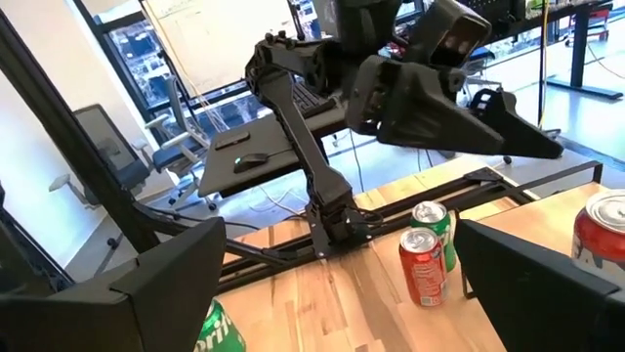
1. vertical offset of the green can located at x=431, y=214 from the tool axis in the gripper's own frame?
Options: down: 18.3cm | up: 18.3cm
down: 18.3cm
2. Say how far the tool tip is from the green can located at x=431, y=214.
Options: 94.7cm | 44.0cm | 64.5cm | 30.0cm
44.0cm
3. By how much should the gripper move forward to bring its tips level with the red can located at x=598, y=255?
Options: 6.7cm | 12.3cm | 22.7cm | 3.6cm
12.3cm
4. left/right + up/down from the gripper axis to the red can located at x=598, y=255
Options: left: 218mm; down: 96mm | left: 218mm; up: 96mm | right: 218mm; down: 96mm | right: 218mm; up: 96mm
right: 218mm; down: 96mm
